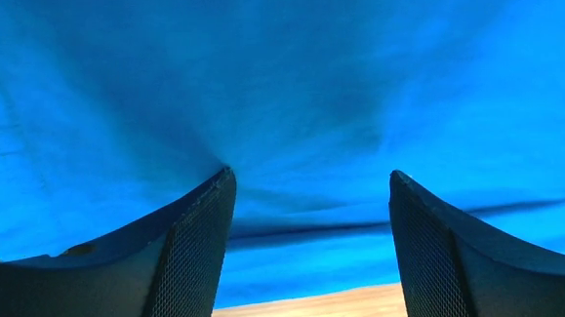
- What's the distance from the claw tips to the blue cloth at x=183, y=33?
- around 7.3 cm
